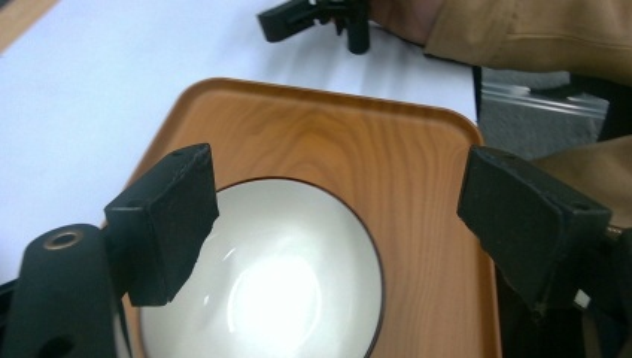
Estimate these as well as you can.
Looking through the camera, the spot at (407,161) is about 26.6cm away.
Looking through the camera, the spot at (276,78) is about 32.4cm away.
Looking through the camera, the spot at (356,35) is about 32.5cm away.
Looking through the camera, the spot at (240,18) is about 38.0cm away.
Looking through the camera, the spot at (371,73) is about 32.6cm away.
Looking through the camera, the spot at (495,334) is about 19.2cm away.
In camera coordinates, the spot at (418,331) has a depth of 19.9cm.
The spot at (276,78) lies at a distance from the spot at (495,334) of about 27.7cm.
